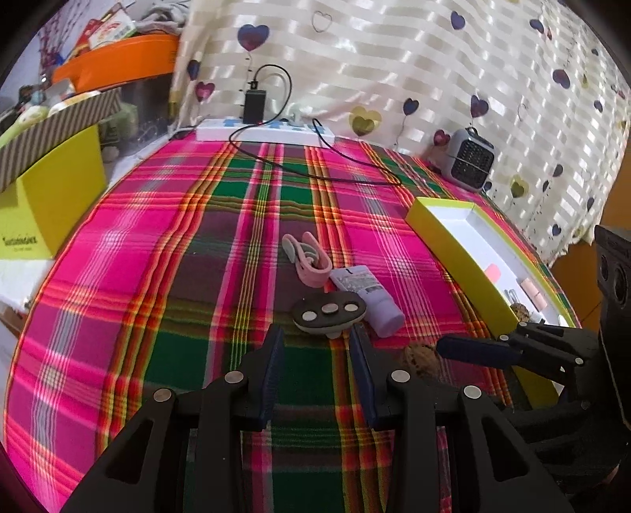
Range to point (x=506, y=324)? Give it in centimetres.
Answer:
16.5 centimetres.
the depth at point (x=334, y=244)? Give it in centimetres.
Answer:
22.2 centimetres.
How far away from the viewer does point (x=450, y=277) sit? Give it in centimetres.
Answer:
22.4 centimetres.
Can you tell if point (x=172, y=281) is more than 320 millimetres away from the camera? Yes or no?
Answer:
No.
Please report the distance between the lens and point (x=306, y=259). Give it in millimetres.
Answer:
177 millimetres.
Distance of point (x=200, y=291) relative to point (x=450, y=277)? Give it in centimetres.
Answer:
23.0 centimetres.
